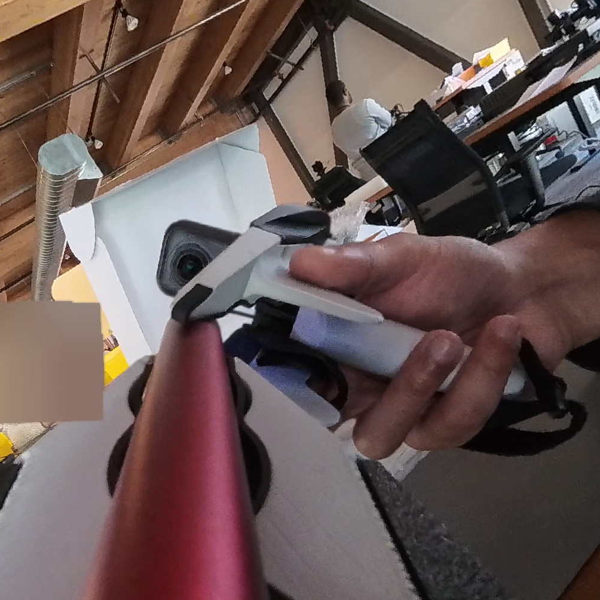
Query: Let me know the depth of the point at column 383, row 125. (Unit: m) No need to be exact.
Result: 4.98 meters
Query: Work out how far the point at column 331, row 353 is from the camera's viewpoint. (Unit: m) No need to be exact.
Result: 0.23 meters
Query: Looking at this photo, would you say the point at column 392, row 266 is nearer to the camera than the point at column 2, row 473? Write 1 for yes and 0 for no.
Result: 0
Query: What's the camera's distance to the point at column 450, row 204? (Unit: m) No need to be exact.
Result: 2.53 meters
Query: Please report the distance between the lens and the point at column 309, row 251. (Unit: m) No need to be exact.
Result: 0.20 meters
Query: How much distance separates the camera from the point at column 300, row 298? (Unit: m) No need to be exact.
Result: 0.17 meters
